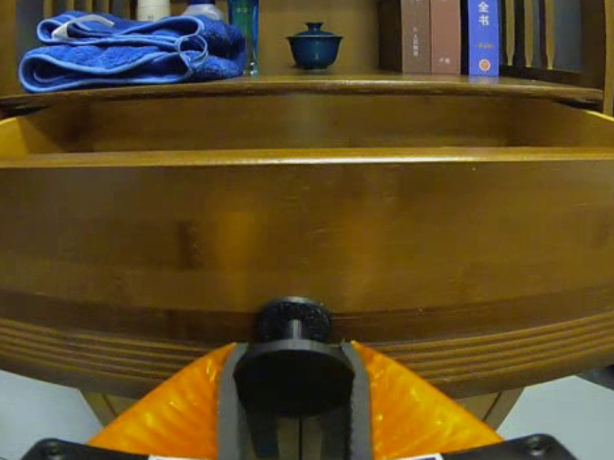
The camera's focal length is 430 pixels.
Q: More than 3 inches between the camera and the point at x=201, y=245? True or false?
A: True.
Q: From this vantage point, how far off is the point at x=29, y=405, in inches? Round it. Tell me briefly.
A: Roughly 19 inches.
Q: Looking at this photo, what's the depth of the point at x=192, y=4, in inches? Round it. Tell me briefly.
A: The depth is 18 inches.
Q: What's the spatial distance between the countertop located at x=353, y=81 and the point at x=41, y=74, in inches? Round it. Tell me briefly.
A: Somewhere around 10 inches.
